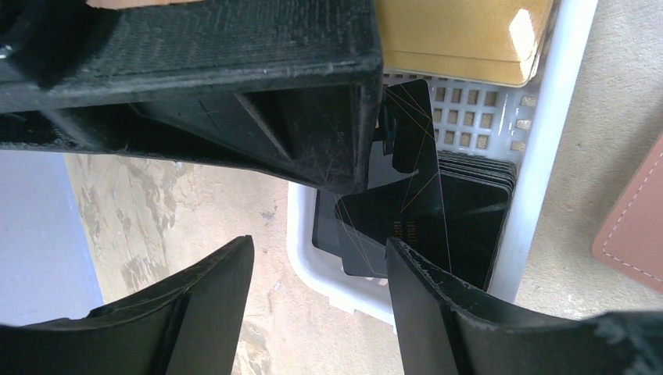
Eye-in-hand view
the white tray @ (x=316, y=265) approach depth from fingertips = 0.6 cm
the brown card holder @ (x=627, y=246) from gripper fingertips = 11.0 cm
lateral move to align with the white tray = left by 0.3 cm
